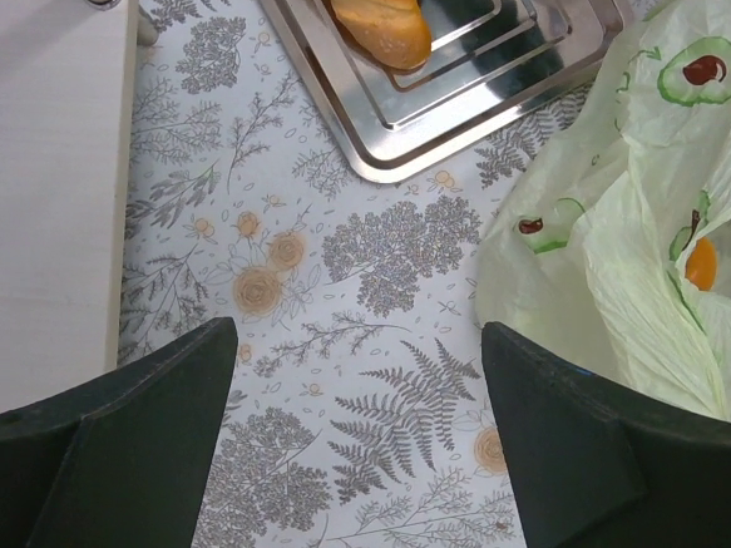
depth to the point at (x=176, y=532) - 10.5 centimetres
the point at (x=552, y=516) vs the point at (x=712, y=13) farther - the point at (x=712, y=13)
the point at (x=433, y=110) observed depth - 40.2 centimetres
